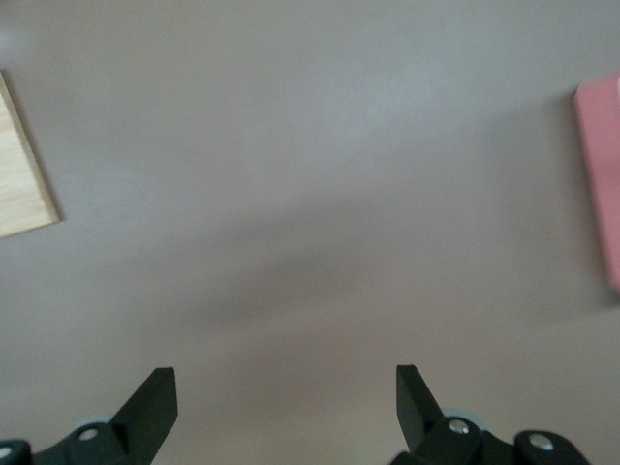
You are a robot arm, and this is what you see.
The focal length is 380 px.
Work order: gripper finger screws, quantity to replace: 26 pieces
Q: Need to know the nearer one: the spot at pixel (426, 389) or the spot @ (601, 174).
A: The spot at pixel (426, 389)
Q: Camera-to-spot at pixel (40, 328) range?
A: 25.5 inches
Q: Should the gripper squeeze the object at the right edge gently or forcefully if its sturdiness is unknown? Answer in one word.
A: Gently
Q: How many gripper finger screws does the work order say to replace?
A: 26 pieces
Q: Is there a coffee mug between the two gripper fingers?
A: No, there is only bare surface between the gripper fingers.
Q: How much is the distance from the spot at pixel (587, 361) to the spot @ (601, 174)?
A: 11.8 inches
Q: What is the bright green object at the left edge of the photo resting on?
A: The object at the left edge is a pale wood colour, not bright green, and it rests on a plain greyish surface.
